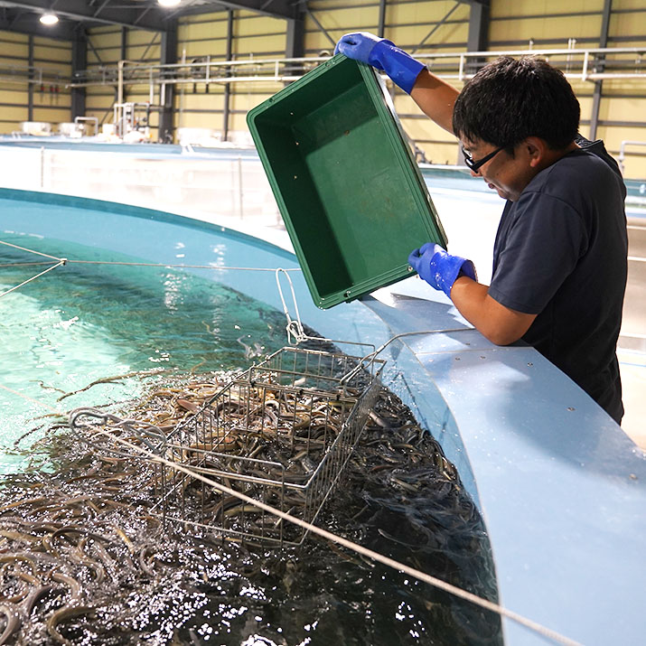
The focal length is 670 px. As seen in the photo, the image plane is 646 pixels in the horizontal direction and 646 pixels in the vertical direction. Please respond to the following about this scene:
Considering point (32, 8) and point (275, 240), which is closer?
point (275, 240)

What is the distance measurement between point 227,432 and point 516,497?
1.39 meters

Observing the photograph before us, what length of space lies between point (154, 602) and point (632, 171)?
46.3 feet

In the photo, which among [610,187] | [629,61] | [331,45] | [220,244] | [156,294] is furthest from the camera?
[331,45]

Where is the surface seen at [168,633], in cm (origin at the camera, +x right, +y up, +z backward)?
(-34, -69, -149)

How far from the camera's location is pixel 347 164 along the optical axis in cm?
239

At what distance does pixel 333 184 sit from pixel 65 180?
715 centimetres

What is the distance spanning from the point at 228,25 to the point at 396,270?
63.1 ft

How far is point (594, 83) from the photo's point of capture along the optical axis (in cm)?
1341

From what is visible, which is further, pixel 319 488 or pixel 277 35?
pixel 277 35

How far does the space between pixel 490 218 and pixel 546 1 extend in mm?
11694

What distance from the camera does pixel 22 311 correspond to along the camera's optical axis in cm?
406

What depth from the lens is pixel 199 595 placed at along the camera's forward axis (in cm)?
161

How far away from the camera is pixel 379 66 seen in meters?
2.09

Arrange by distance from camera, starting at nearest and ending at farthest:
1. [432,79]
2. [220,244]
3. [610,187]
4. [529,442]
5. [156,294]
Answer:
[529,442] < [610,187] < [432,79] < [156,294] < [220,244]

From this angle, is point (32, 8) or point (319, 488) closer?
point (319, 488)

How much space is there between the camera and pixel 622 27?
1311 centimetres

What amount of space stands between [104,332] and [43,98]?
22794 mm

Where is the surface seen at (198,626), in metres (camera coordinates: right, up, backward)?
(-0.28, -0.69, -1.52)

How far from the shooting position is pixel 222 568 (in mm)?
1683

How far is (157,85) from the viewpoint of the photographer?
2055cm

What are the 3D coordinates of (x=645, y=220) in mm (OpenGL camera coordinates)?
(1873, 598, -3887)

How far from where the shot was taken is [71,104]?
78.5ft
